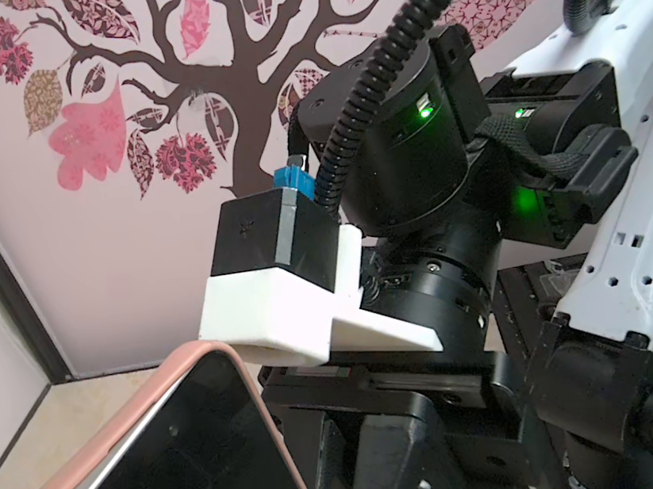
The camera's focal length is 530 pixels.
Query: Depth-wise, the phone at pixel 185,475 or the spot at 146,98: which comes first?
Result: phone at pixel 185,475
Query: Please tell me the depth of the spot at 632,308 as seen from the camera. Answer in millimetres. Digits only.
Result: 419
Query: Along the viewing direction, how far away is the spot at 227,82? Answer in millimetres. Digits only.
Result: 673
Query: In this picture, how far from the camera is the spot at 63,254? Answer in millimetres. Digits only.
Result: 801
